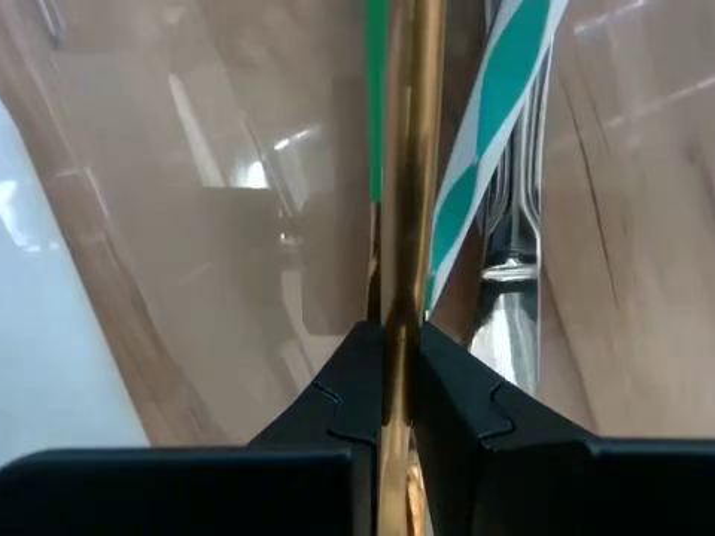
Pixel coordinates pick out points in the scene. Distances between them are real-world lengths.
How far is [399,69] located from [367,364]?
5.5cm

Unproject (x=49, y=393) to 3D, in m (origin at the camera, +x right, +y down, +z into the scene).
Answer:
(-0.082, 0.033, 0.127)

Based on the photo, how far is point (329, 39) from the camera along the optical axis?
0.336 ft

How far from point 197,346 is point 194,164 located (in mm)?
46

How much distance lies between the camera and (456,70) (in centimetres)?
10.1

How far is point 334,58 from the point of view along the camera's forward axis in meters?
0.103

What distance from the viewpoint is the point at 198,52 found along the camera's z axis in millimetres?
106

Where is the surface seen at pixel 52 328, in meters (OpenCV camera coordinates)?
(-0.078, 0.015, 0.122)

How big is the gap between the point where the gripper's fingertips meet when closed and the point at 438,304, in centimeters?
1.4

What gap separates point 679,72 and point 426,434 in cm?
9.4

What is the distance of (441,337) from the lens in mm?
96

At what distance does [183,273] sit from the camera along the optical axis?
119 mm

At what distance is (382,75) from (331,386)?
0.061m

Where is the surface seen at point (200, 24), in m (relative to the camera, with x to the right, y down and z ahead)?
(-0.034, -0.053, 0.104)

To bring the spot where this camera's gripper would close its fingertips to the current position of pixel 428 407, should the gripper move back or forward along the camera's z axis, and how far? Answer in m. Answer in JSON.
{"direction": "back", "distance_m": 0.027}

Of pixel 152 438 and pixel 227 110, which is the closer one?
pixel 227 110

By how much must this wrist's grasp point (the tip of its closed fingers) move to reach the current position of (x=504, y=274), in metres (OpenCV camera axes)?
(0.024, -0.016, 0.003)

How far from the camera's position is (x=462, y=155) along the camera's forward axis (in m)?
0.095

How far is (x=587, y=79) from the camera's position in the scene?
10.5 centimetres

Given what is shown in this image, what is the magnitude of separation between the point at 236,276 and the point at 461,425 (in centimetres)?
7.1

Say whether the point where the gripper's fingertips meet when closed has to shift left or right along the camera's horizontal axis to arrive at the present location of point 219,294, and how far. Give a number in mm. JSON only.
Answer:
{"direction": "left", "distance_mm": 44}

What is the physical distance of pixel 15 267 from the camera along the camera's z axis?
0.390 ft

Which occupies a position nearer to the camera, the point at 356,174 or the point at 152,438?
the point at 356,174

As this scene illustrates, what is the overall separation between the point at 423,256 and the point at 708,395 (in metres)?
0.088
